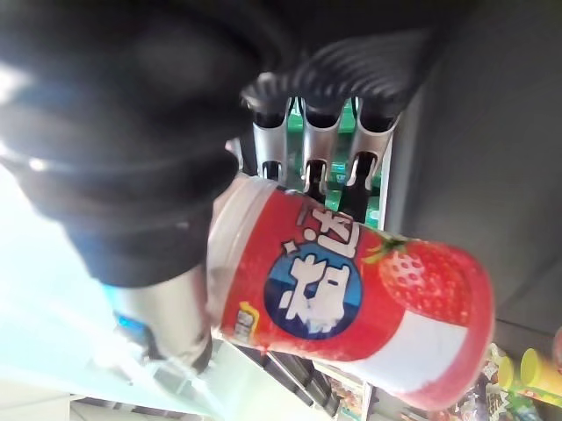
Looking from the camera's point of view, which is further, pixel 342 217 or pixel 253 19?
pixel 342 217

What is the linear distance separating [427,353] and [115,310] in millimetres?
99

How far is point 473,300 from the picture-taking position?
91mm

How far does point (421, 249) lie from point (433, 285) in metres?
0.014

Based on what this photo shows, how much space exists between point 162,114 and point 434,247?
10.3 cm

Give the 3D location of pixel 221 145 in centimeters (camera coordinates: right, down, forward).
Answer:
(-1.1, -1.6, 5.6)

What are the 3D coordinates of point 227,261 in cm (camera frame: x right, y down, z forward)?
(-1.6, 1.4, 9.1)

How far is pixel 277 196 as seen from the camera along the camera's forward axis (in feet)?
0.332

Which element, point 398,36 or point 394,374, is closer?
point 398,36

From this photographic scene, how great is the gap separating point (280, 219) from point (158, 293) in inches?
1.86

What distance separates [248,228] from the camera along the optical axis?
3.69 inches

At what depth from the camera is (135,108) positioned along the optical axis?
0.043 meters

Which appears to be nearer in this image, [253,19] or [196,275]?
[253,19]

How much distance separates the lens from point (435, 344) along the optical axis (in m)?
0.088

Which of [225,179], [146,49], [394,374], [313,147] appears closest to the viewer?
[146,49]

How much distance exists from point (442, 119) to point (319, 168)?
212mm

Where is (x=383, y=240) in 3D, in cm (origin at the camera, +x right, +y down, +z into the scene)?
(4.3, 0.8, 10.3)

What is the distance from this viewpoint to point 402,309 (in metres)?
0.090

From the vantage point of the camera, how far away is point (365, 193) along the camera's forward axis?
14.3 cm

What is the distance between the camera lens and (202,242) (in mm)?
70

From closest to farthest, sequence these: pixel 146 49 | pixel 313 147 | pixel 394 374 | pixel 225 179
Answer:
1. pixel 146 49
2. pixel 225 179
3. pixel 394 374
4. pixel 313 147

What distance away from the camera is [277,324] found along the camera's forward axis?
90 mm

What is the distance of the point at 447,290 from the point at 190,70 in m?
0.101
